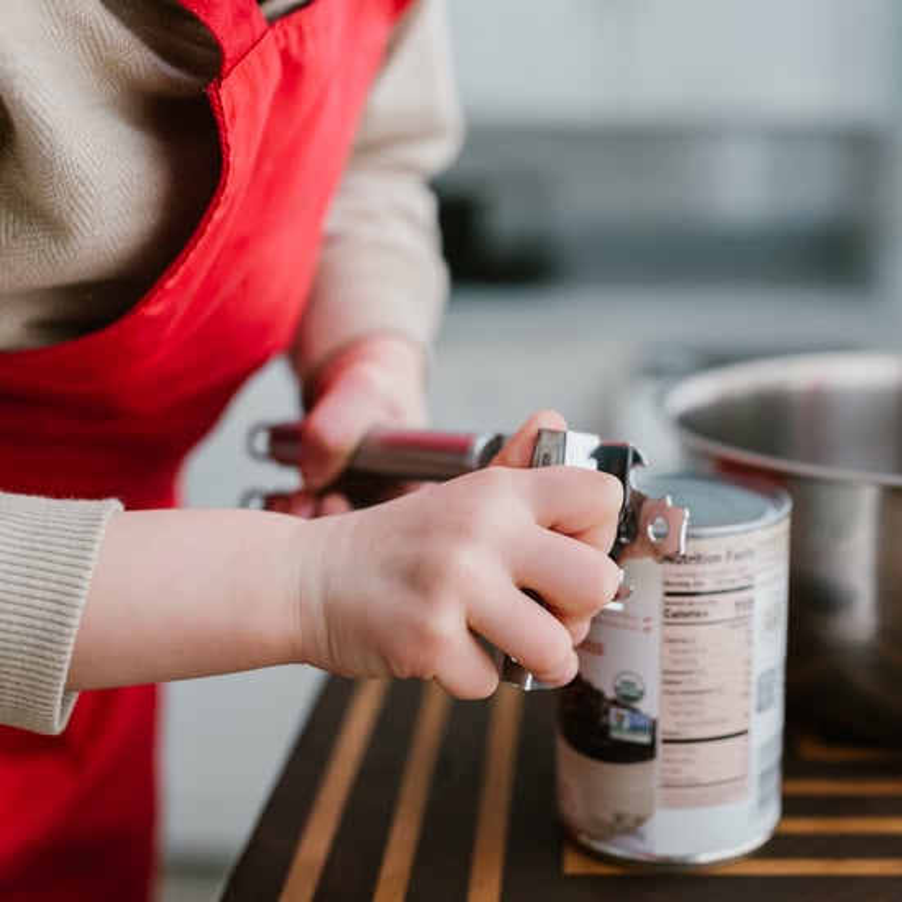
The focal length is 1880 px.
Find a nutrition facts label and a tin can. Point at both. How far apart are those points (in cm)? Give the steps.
Nutrition facts label: at (709, 666), depth ≈ 59.1 cm
Tin can: at (684, 691), depth ≈ 59.1 cm
Difference across the image ≈ 1.1 cm
Depth difference = 59.1 - 59.1 = 0.0 cm
Total distance = √(difference across the image² + depth difference²) = √(1.1² + 0.0²) = 1.1 cm
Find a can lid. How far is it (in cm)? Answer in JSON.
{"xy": [719, 499], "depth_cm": 61.7}
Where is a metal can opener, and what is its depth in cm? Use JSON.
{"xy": [478, 453], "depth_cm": 63.9}
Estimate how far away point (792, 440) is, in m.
0.82
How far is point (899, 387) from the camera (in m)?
0.82
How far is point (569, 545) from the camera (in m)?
0.54
